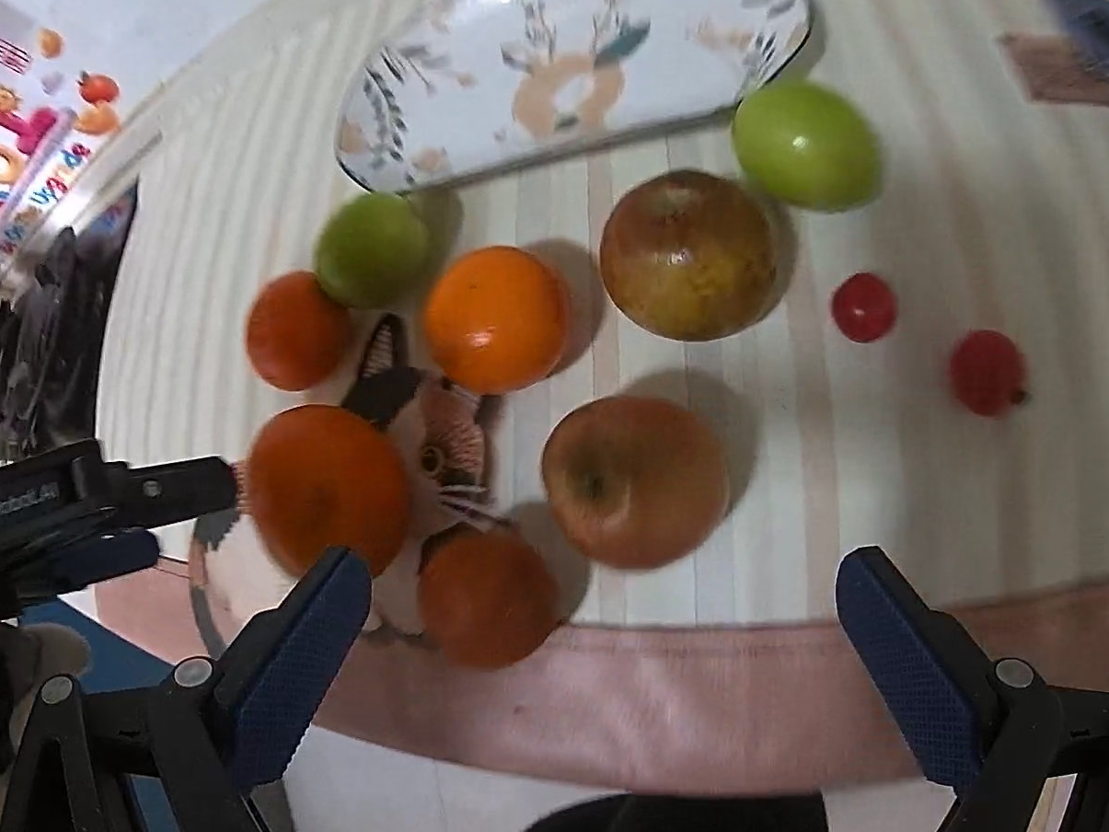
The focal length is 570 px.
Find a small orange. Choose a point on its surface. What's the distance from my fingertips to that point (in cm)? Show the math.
Where the fingertips would meet: pixel (606, 547), depth ~ 12.9 cm
Small orange: pixel (495, 317), depth ~ 21.2 cm
Ahead = object depth - fingertip depth = 21.2 - 12.9 = 8.3 cm
Right of the fingertips ~ -4.1 cm
Down from the fingertips ~ -6.4 cm
Distance = sqrt(ahead**2 + right**2 + down**2) = sqrt(8.3**2 + (-4.1)**2 + (-6.4)**2) = 11.3 cm
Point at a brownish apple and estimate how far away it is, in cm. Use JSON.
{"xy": [633, 468], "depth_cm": 17.3}
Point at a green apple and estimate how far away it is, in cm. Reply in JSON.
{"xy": [802, 144], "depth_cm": 18.9}
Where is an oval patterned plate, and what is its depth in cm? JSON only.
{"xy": [629, 35], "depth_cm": 26.8}
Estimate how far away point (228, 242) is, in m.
0.36
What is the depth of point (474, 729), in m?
0.23
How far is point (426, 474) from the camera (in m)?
0.26
